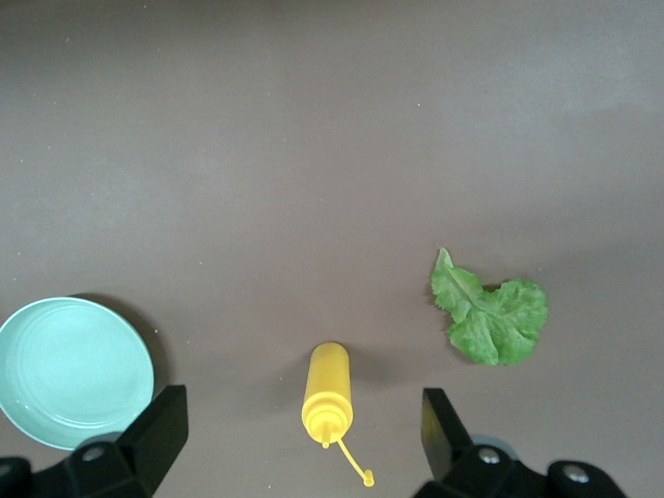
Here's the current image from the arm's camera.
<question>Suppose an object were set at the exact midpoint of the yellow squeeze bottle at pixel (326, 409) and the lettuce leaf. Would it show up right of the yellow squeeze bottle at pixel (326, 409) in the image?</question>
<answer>yes</answer>
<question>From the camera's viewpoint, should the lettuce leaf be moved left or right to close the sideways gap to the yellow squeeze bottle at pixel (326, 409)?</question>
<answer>left</answer>
